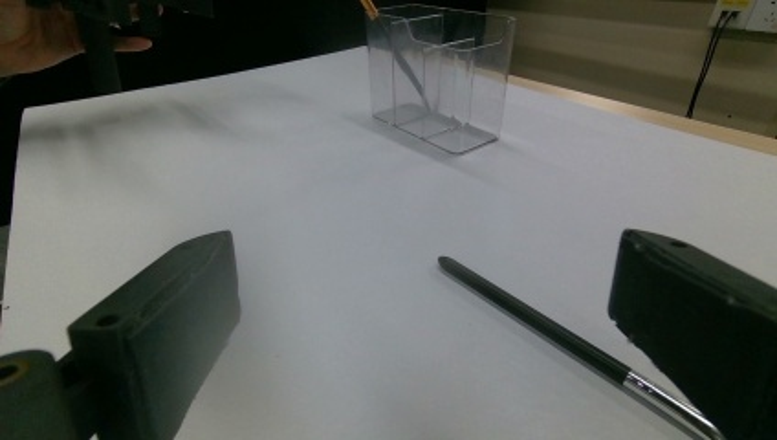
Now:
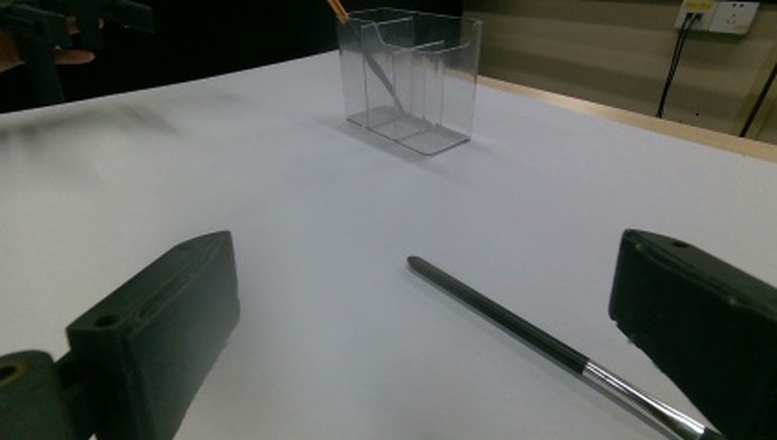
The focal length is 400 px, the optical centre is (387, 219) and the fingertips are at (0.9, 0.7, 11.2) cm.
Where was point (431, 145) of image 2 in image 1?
[459, 144]
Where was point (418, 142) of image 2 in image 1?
[446, 140]
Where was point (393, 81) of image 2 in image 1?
[422, 79]
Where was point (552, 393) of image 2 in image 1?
[592, 402]
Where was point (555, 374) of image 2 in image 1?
[595, 383]
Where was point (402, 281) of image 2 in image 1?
[431, 281]
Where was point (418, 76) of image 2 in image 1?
[448, 74]
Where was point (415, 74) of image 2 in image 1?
[444, 72]
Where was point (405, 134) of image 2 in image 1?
[433, 132]
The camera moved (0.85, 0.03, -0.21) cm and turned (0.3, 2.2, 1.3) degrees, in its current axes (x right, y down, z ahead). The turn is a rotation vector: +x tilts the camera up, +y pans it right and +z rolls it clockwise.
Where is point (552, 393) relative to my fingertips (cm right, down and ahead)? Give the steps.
Same point in image 1: (592, 402)
Lens distortion: small
With the camera's turn undone = (592, 402) rotated by (-0.3, -2.2, -1.3) degrees = (577, 397)
Shift in x = 577 − 552 = 25 px
Pixels from centre = 577 − 387 = 190 px
Depth = (focal length × move right − pixels from centre × move ahead) ÷ shift = (400 × 0.85 − 190 × (-0.21)) ÷ 25 = (340 − (-39.9)) ÷ 25 = 379.9 ÷ 25 = 15.2 cm
Right of the camera = (x − centre x) × depth ÷ focal length = (552 − 387) × 15.2 ÷ 400 = 6.3 cm
Down from the camera = (y − centre y) × depth ÷ focal length = (393 − 219) × 15.2 ÷ 400 = 6.6 cm
Offset = (right, down, depth) − fingertips = (6.3, 6.6, 15.2) − (0.9, 0.7, 11.2) = (5.4, 5.9, 4.0) cm
Between the fingers? no
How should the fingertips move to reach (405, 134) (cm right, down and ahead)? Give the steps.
Same point in image 1: (433, 132)
Lens distortion: small, but the parallax is too slight for a reliable depth
Estimated depth ≈ 34.7 cm
Right of the camera = (x − centre x) × depth ÷ focal length = (405 − 387) × 34.7 ÷ 400 = 1.6 cm
Down from the camera = (y − centre y) × depth ÷ focal length = (134 − 219) × 34.7 ÷ 400 = -7.4 cm
Offset = (right, down, depth) − fingertips = (1.6, -7.4, 34.7) − (0.9, 0.7, 11.2) = (0.7, -8.1, 23.5) cm
Between the fingers? no
